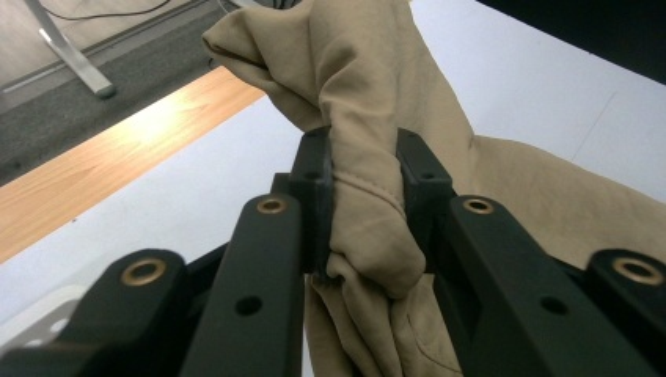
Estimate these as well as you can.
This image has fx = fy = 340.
At what distance from the camera does the surface at <21, 21> appear?

1458 millimetres.

What's the distance from my viewpoint to the surface at <139, 170>?

347 millimetres.

What's the camera's distance to the surface at <391, 322>?

97 millimetres.

Tell me the distance between the surface at <390, 261> and the surface at <139, 170>.

339 millimetres.

